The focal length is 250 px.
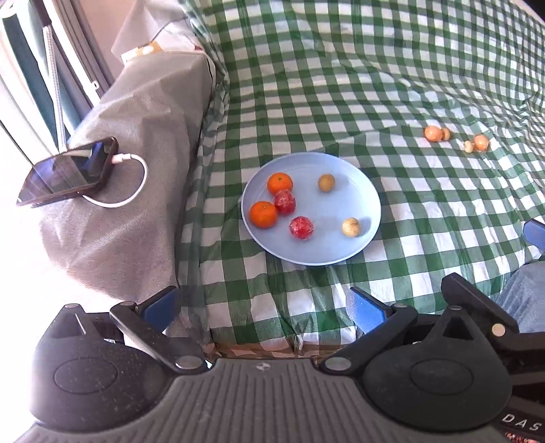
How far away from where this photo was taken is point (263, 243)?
1.055 feet

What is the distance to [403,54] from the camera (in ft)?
1.655

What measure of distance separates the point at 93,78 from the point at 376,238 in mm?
855

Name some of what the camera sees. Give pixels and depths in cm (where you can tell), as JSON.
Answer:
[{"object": "light blue plate", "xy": [344, 251], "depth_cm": 31.5}, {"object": "phone", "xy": [68, 174], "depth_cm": 22.2}, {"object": "white cable", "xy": [146, 171]}, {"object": "green-and-white checked cloth", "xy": [341, 85], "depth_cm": 53.4}, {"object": "grey-covered armrest", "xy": [136, 136], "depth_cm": 28.1}]

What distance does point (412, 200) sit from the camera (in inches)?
14.12

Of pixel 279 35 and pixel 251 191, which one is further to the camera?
pixel 279 35

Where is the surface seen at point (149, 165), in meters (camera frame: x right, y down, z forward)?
(-0.141, -0.075, 0.280)

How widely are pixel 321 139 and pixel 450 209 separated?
10.66 inches

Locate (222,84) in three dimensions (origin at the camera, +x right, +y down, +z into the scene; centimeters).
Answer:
(-10.2, -33.8, 52.7)

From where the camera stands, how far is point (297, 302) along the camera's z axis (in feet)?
0.977

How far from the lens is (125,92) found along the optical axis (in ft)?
1.074

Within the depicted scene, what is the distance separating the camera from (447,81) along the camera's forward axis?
0.514m

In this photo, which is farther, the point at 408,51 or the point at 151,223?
the point at 408,51

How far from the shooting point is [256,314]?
0.294 meters

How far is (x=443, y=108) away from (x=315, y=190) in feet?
1.508

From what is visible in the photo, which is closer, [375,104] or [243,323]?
[243,323]

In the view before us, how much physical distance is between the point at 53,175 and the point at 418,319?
1.183 feet

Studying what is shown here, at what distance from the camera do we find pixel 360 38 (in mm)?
495
